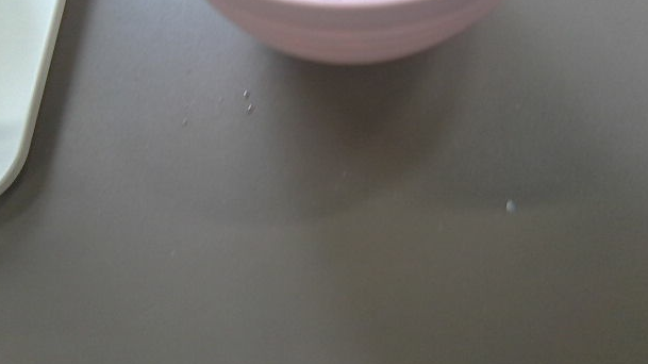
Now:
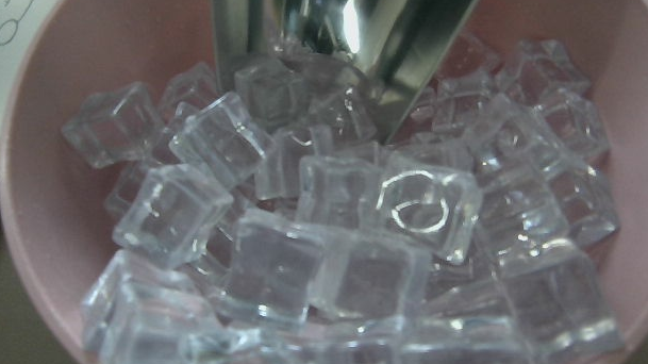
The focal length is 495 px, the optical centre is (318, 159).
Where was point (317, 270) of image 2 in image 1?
out of view
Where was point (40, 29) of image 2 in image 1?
out of view
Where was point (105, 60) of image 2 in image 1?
out of view
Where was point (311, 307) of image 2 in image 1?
out of view
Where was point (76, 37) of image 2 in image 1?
out of view
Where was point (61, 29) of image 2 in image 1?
out of view
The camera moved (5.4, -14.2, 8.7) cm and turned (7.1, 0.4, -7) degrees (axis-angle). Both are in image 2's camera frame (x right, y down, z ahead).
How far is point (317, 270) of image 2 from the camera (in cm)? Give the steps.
Same point in image 1: out of view, so can't triangulate
Depth by eye ~ 14.9 cm
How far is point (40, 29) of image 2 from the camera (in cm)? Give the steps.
Same point in image 1: out of view, so can't triangulate
Depth by eye ~ 16.9 cm
